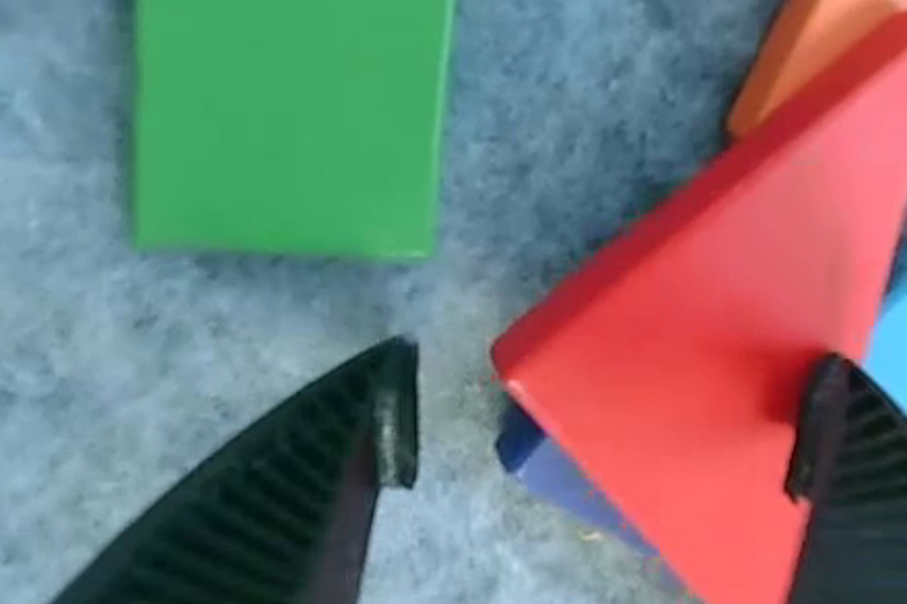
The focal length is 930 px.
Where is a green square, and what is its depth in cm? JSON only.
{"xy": [293, 97], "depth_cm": 10.5}
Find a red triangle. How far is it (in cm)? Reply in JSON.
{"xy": [741, 320], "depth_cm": 10.9}
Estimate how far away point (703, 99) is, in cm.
12.3
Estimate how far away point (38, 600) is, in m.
0.127
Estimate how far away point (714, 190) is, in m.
0.107
